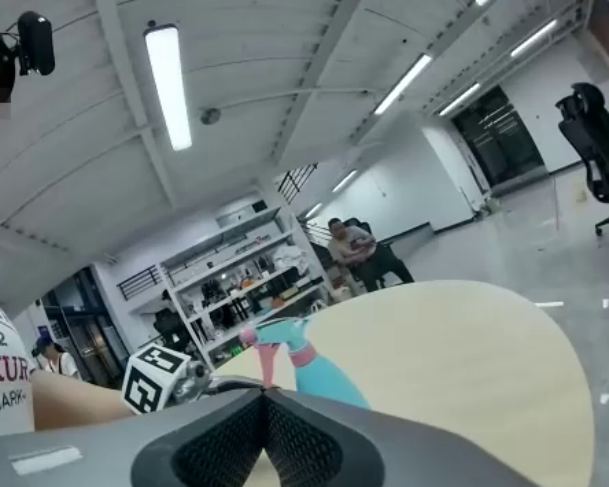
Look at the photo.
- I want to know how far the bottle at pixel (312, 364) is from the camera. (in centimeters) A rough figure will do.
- around 21 cm
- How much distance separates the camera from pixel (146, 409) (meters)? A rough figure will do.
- around 0.14 m
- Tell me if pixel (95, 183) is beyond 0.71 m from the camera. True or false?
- true
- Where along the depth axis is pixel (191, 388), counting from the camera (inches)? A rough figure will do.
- around 7 in
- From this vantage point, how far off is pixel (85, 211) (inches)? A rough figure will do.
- around 68 in
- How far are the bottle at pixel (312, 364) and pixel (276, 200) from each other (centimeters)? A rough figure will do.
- around 347 cm
